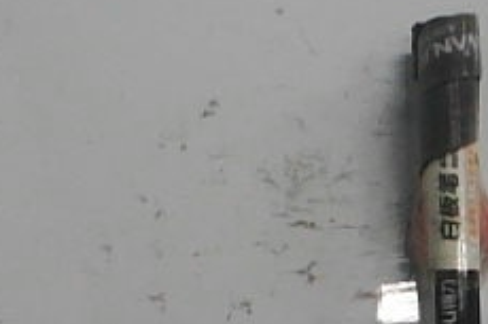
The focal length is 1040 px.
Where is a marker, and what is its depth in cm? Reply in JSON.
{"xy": [448, 66], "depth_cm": 32.3}
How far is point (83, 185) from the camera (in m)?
0.35
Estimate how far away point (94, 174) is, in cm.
35.2
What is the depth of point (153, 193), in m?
0.35
